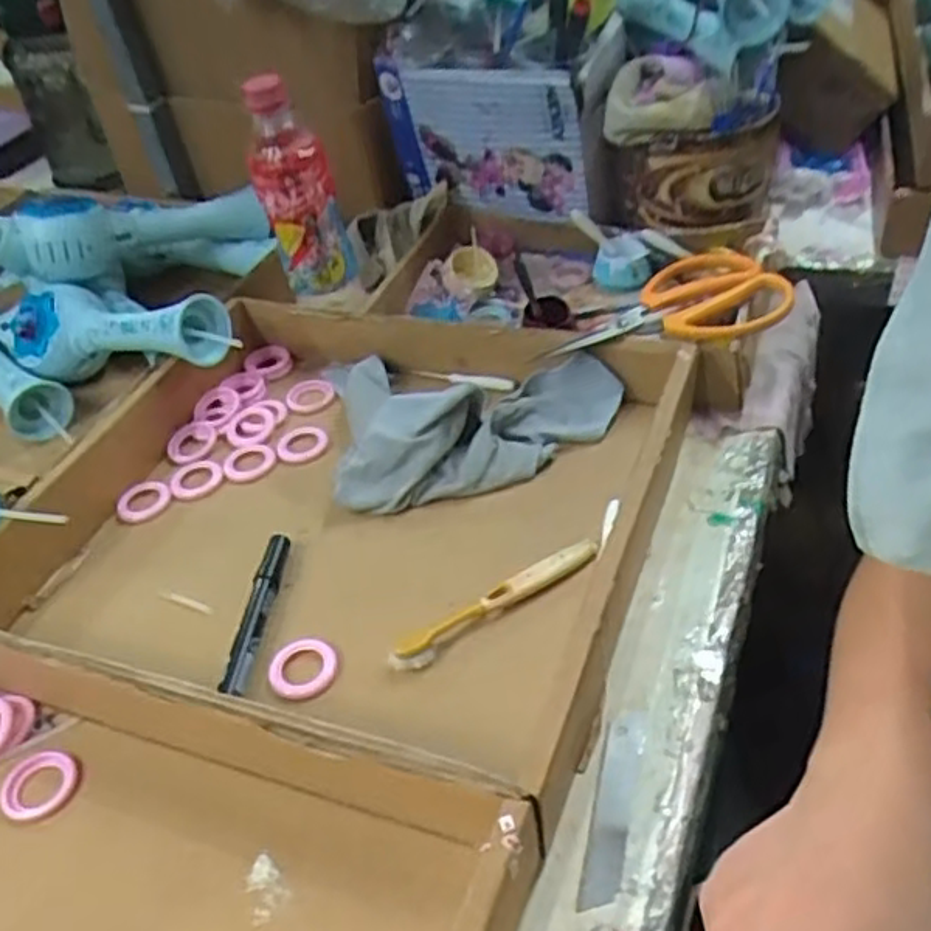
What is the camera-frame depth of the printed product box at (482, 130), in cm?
77.2
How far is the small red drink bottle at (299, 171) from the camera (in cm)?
70.4
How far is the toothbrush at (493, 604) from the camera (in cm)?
50.5
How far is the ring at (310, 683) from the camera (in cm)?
49.1
